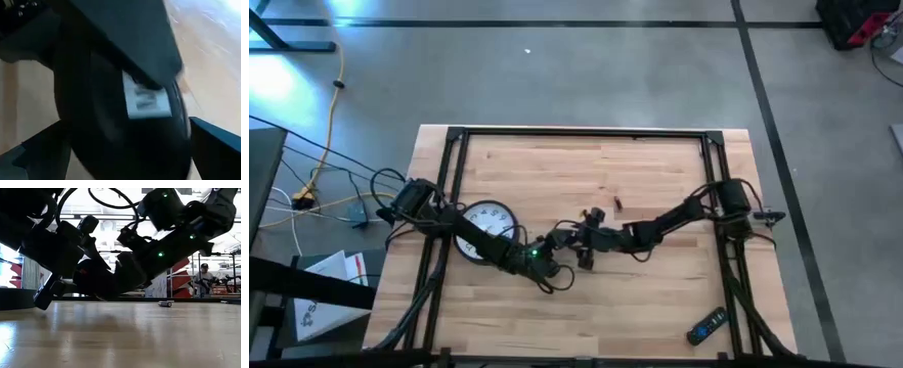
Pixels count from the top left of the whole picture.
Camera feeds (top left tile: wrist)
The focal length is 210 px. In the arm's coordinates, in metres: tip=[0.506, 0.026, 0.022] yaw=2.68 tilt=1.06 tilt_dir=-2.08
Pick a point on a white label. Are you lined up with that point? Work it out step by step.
White label: at (146, 99)
Where the gripper would land if lowered vertically: (135, 127)
Error right in the picture ≈ -0.003 m
Error up in the picture ≈ -0.015 m (measured parallel to the ground, though from here the point appears above the landing spot)
Picture right, in the arm's axes = (cos(yaw), sin(yaw)) = (cos(2.68), sin(2.68)) = (-0.895, 0.445)
Picture up, in the arm's axes = (-sin(yaw), cos(yaw)) = (-0.445, -0.895)
Move = error right × picture right + error up × picture up = -0.003 × (-0.895, 0.445) + (-0.015) × (-0.445, -0.895) = (0.009, 0.012) m
Target = tip + move = (0.506, 0.026) + (0.009, 0.012) = (0.515, 0.038) m
Length of the move = √(0.009² + 0.012²) = 0.015 m
Lined up (within 0.02 m)? 0.015 < 0.02, so yes
